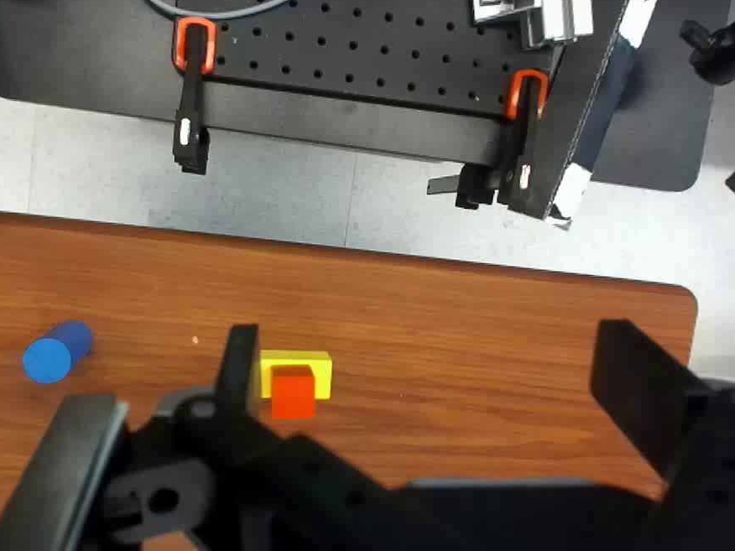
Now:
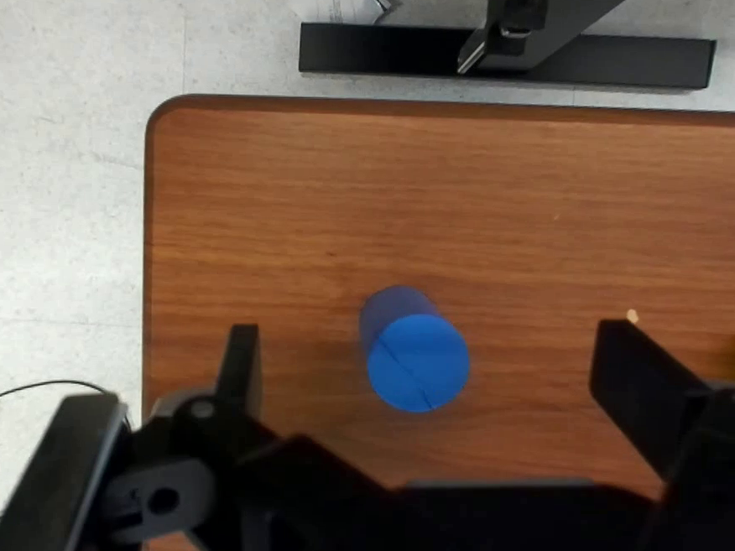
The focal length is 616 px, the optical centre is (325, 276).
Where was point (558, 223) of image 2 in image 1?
[160, 292]
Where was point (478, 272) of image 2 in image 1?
[118, 315]
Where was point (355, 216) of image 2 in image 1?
[50, 282]
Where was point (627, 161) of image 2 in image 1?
[194, 263]
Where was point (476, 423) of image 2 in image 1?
[118, 394]
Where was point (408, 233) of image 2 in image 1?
[80, 292]
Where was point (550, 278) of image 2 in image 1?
[157, 319]
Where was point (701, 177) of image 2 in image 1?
[231, 273]
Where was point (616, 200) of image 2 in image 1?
[189, 282]
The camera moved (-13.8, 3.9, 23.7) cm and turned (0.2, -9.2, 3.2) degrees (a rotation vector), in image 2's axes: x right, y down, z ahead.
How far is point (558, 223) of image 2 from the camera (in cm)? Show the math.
Same point in image 1: (160, 292)
Lens distortion: small
Corrected for the turn = (160, 292) rotated by (-0.2, 9.2, -3.2) degrees = (264, 300)
Disparity in x = 264 - 558 = -294 px
Pixels from centre = 264 - 325 = -61 px
Depth = (focal length * move right - pixels from centre * move ahead) / disparity = (616 * (-13.8) - (-61) * 23.7) / (-294) = (-8500.8 - (-1445.7)) / (-294) = -7055.1 / (-294) = 24.0 cm
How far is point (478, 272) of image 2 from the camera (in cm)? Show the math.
Same point in image 1: (118, 315)
Lens distortion: small
Corrected for the turn = (118, 315) rotated by (-0.2, 9.2, -3.2) degrees = (226, 324)
Disparity in x = 226 - 478 = -252 px
Pixels from centre = 226 - 325 = -99 px
Depth = (focal length * move right - pixels from centre * move ahead) / disparity = (616 * (-13.8) - (-99) * 23.7) / (-252) = (-8500.8 - (-2346.3)) / (-252) = -6154.5 / (-252) = 24.4 cm
